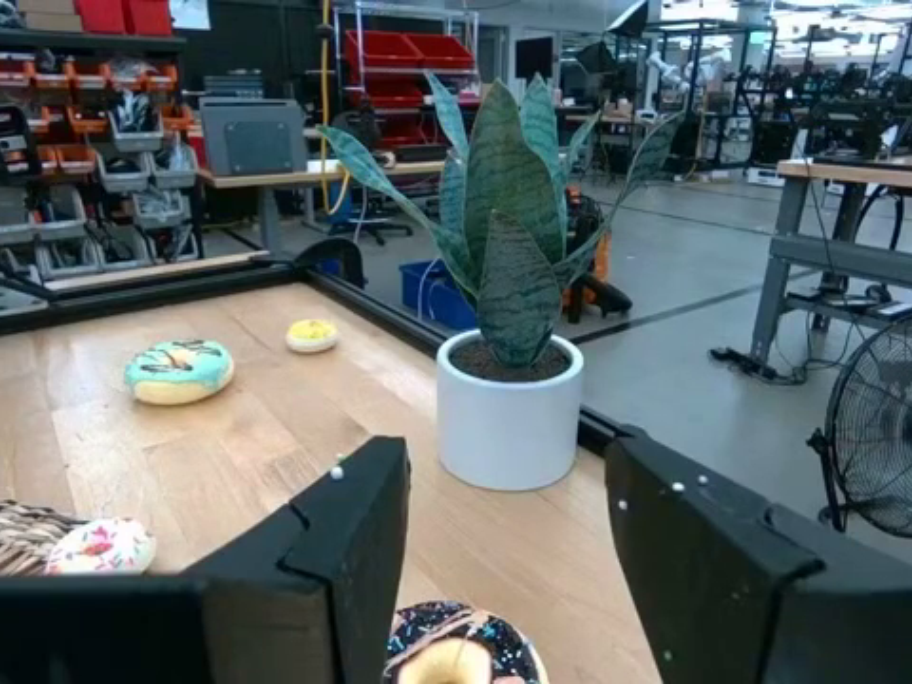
If someone pokes the left side of the green donut seen at x=181, y=371 from the camera's perspective, does it slide closer or farther with respect to the chocolate donut seen at x=455, y=645?
Closer.
Which of the cream-iced donut seen at x=109, y=548 or the green donut seen at x=181, y=371 could the wrist camera touch with a shorter straight move?
The cream-iced donut.
Which of the chocolate donut seen at x=455, y=645 or the cream-iced donut seen at x=109, y=548 does not have the other one to its left, from the camera's view?
The cream-iced donut.
Reading the photo as a north-up map, which of the chocolate donut seen at x=455, y=645 or the green donut seen at x=181, y=371 would you reach first when walking in from its northern edge?
The green donut.
Judging sizes from this photo as if everything were the same distance away, would you underestimate or overestimate the size of the chocolate donut seen at x=455, y=645 relative to the green donut seen at x=181, y=371?
Overestimate.
Trimming the picture strip by strip from its bottom, does the green donut seen at x=181, y=371 survive longer than the cream-iced donut seen at x=109, y=548?
Yes.
